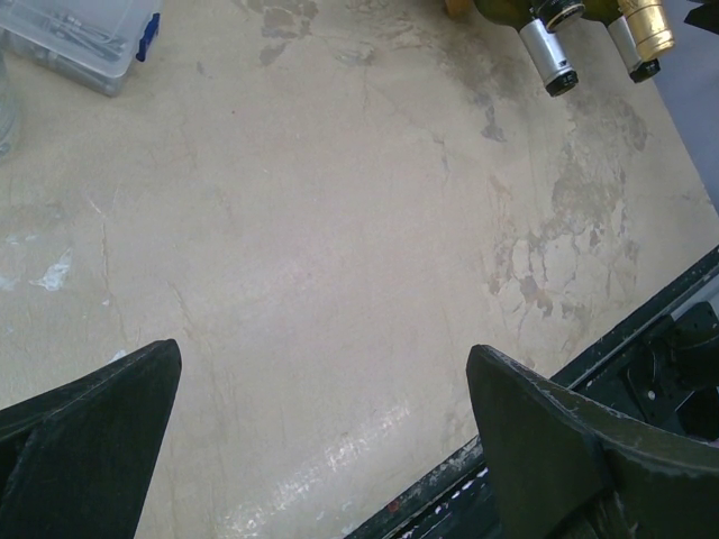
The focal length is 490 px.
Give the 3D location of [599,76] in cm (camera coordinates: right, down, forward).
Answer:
(31.2, -25.1, 63.6)

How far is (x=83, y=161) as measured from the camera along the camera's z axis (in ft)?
1.06

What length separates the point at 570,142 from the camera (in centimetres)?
57.6

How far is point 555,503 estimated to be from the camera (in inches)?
3.47

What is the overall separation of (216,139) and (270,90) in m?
0.07

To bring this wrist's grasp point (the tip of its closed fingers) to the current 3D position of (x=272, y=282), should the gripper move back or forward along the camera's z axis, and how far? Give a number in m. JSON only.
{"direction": "forward", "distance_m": 0.219}

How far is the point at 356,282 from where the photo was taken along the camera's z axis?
40.1cm

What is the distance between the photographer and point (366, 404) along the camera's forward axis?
0.38 meters

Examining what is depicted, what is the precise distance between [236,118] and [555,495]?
363 mm

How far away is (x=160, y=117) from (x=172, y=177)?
1.90 inches

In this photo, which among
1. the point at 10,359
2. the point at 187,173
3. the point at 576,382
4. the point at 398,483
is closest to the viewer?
the point at 10,359

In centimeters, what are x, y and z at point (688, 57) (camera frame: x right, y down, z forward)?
(47.3, -30.5, 70.5)

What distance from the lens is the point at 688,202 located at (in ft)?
2.19

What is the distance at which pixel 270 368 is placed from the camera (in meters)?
0.35

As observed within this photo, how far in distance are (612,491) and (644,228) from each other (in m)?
0.63

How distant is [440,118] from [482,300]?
18.6 cm

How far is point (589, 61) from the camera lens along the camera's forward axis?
2.076 feet

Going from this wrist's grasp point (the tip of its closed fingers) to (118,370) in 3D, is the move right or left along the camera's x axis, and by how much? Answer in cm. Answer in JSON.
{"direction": "left", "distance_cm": 4.5}

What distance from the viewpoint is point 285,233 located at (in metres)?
0.38

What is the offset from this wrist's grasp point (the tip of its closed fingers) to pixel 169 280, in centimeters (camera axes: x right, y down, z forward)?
(-12.1, -1.8, 18.4)

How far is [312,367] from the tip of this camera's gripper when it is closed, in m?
0.23

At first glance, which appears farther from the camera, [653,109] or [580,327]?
[653,109]

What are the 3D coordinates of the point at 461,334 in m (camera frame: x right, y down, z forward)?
(0.091, 0.058, 0.438)

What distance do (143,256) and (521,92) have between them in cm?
44.7

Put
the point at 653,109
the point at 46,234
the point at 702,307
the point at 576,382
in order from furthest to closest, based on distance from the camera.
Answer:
the point at 653,109 > the point at 702,307 > the point at 576,382 > the point at 46,234

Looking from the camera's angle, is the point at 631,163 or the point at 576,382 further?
the point at 631,163

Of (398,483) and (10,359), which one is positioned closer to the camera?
(10,359)
